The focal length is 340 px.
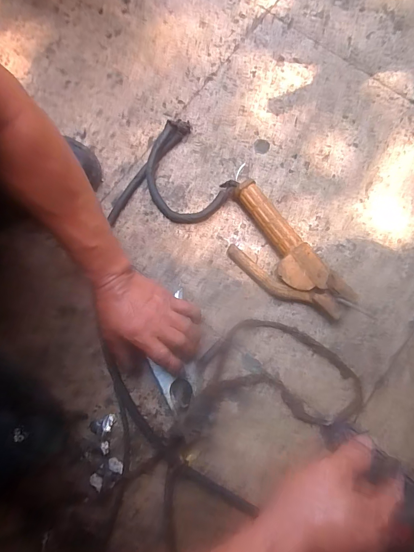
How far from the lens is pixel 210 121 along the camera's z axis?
535mm

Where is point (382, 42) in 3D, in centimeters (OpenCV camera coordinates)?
(29.2, -38.8, 52.9)

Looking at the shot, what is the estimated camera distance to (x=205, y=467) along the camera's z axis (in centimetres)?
46.5

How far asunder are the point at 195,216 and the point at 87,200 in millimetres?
180

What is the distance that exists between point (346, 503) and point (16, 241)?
0.53 meters

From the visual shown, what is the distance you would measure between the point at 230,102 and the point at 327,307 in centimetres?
35.9

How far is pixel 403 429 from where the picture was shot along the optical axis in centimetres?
45.8

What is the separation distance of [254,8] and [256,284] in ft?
1.56

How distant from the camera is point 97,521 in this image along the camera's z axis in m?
0.47

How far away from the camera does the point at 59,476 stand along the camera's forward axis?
471 mm

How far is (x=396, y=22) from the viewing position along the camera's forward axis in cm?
53.0

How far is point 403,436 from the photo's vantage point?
455 mm

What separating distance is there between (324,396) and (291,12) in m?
0.62

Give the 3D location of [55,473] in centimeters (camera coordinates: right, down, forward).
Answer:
(-20.1, 26.3, 47.0)

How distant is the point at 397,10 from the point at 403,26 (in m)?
0.03

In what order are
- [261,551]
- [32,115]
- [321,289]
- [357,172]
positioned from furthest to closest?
[357,172]
[321,289]
[32,115]
[261,551]

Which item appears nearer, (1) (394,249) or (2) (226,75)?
(1) (394,249)

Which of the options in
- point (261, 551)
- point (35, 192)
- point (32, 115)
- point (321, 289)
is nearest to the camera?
point (261, 551)

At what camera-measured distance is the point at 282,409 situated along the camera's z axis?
47.1 centimetres

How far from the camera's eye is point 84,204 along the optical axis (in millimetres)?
358

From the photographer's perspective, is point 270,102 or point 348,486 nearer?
point 348,486

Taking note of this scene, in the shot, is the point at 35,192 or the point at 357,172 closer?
the point at 35,192

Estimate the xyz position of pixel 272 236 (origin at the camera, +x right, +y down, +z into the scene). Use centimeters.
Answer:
(9.5, -5.7, 47.4)
